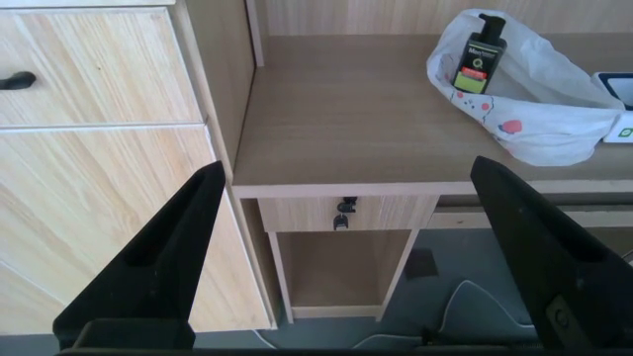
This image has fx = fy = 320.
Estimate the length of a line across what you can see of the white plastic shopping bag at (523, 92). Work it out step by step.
Actual size: about 32.9 cm
Opposite edges: (446, 28), (592, 150)
Size in the image = sqrt((592 - 446)^2 + (150 - 28)^2) = 190 px
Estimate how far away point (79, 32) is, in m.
0.307
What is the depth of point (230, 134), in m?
0.478
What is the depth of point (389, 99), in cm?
60.7
